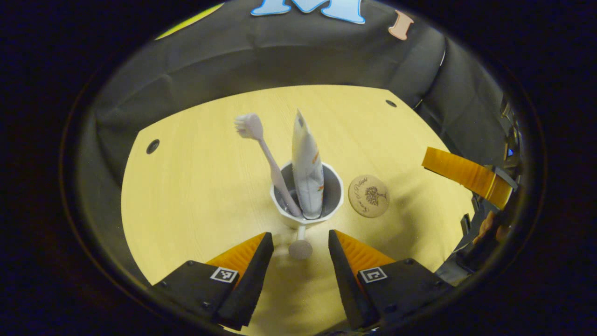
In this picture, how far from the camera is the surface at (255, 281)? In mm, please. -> 70 mm
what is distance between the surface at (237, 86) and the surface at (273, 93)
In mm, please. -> 139 mm
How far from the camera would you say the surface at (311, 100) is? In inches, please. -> 17.4 in
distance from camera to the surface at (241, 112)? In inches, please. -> 15.0 in
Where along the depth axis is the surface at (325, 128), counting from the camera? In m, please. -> 0.372 m
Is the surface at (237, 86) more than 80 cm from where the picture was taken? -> No
